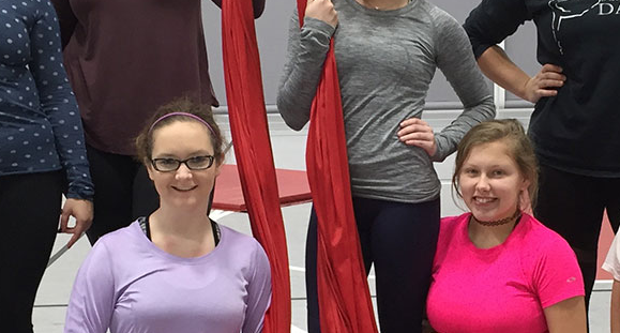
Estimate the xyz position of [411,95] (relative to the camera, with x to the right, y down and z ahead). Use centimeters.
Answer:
(21, -14, 225)

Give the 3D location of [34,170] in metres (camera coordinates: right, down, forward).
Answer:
(-0.57, 0.01, 2.35)

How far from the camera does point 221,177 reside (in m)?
5.33

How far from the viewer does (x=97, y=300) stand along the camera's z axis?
7.09 feet

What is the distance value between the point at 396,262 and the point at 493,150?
30 cm

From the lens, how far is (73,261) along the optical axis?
4863 millimetres

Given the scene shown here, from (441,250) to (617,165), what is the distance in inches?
18.4

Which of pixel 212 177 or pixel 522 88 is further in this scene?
pixel 522 88

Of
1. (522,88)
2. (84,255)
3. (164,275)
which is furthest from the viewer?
(84,255)

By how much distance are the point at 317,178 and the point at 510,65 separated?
0.73 meters

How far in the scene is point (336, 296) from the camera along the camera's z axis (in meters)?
2.18

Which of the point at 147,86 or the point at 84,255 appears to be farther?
the point at 84,255

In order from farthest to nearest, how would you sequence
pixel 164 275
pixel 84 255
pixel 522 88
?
1. pixel 84 255
2. pixel 522 88
3. pixel 164 275

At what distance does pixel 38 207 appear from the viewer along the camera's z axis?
2.37 m

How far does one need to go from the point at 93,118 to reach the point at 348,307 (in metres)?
0.75

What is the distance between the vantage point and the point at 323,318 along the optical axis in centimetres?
219

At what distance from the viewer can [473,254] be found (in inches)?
88.0

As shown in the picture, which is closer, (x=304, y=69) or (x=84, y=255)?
(x=304, y=69)

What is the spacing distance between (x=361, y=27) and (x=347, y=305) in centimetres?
56

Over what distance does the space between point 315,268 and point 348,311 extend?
15 centimetres

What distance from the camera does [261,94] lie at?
7.61 ft

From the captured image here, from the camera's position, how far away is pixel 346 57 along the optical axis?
224cm

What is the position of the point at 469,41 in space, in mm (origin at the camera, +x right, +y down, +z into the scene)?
(356, -279, 2446)
